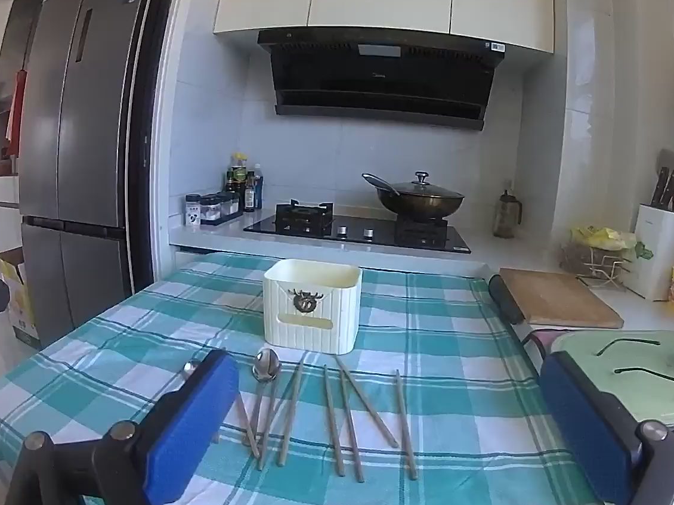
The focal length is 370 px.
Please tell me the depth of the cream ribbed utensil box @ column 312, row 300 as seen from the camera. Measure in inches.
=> about 23.0 inches
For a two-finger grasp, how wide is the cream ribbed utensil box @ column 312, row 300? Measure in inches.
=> about 6.5 inches
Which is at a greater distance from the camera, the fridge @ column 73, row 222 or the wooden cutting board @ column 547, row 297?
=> the fridge
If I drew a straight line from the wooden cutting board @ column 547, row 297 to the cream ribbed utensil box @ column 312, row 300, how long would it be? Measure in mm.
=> about 495 millimetres
